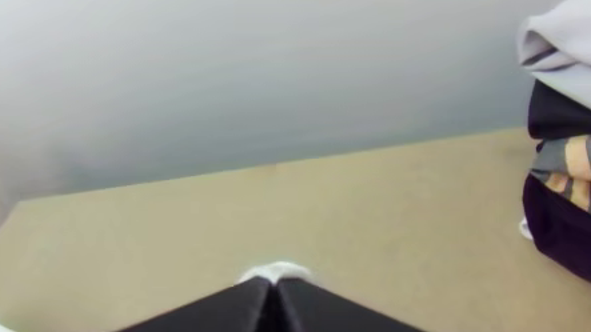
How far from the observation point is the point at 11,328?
0.528 m

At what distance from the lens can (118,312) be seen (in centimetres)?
48.4

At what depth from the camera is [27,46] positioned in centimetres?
72.0

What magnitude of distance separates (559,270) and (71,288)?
0.570 meters

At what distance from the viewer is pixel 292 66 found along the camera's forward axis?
0.633m

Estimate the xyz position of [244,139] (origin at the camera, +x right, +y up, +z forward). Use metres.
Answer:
(-0.083, 0.044, 0.745)

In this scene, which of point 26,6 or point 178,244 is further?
point 26,6

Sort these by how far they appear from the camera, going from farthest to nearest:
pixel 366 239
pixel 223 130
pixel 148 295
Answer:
pixel 223 130
pixel 148 295
pixel 366 239

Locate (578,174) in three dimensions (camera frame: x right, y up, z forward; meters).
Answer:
(0.187, -0.005, 0.262)

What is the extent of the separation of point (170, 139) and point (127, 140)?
9.7 cm

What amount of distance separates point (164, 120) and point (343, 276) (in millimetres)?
474

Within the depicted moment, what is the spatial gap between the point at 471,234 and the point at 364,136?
0.313 meters

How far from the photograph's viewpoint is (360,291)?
1.292ft

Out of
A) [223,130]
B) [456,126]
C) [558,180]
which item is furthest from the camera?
[223,130]

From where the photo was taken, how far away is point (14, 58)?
74.7cm

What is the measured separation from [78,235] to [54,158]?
363 mm

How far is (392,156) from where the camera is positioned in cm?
51.2

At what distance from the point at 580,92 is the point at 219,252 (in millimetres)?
393

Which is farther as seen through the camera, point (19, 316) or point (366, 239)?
point (19, 316)

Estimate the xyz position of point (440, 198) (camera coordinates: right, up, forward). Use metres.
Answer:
(0.144, -0.032, 0.438)

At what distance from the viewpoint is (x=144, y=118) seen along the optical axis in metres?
0.768

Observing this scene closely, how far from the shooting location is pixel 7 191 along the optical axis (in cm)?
110.0

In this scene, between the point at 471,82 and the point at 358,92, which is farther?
the point at 358,92
